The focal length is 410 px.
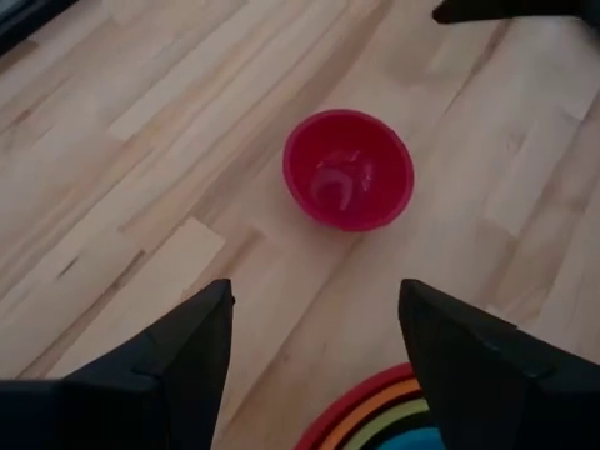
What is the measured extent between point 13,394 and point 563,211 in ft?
1.684

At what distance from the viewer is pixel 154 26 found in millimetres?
427

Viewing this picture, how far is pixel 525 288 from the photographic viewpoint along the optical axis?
405 millimetres

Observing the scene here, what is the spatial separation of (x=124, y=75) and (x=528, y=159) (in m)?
0.442

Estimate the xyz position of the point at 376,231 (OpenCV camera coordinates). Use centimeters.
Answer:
(7.4, 0.7, 39.6)

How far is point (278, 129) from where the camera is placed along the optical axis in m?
0.412

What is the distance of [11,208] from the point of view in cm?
34.0

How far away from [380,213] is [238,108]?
0.181 metres

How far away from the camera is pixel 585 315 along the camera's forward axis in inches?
16.02

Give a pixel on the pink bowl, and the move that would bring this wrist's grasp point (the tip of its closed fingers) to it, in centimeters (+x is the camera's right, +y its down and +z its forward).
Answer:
(348, 169), offset (4.0, -7.4, 28.6)

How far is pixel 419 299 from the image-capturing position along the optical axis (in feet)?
0.307

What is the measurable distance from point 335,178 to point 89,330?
255 millimetres

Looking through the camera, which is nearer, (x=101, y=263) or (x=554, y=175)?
(x=101, y=263)

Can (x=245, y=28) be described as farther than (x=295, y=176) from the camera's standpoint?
Yes

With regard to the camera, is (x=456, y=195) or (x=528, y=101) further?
(x=528, y=101)

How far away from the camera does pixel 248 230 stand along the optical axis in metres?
0.372

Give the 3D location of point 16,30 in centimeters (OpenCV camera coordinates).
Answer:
(-27.9, -19.1, 38.6)

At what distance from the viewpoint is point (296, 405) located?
33.1 centimetres
